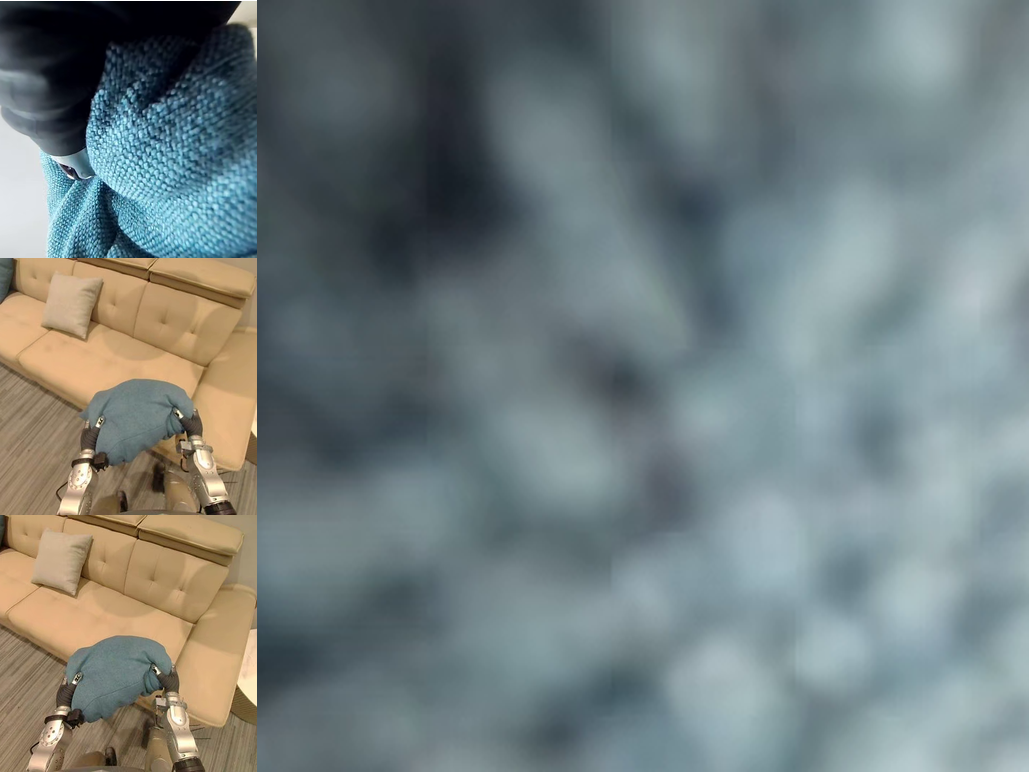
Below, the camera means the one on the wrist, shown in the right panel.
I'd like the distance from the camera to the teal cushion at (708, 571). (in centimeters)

around 3.7 cm

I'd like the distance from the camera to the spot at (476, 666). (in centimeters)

around 3.5 cm

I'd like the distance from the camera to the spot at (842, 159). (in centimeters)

around 3.9 cm

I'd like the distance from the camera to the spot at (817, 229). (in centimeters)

around 3.7 cm

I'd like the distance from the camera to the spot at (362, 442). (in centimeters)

around 3.1 cm

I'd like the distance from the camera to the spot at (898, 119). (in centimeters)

around 3.9 cm

